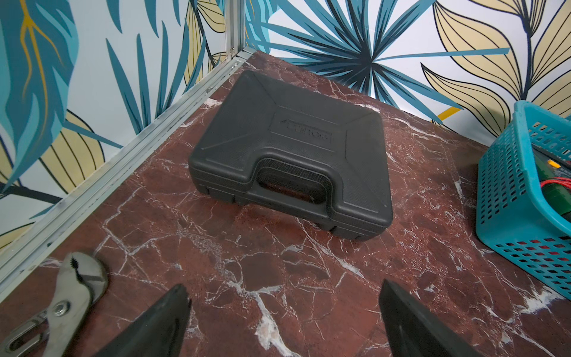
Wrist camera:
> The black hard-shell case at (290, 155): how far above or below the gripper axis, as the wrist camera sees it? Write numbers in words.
up: five millimetres
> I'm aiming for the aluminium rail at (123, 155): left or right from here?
left
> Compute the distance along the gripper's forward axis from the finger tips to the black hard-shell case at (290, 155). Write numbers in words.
one hundred fifty-five millimetres
